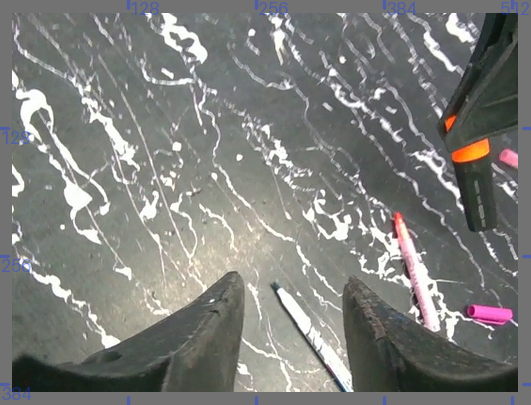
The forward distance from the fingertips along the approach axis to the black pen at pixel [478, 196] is 14.5 cm.
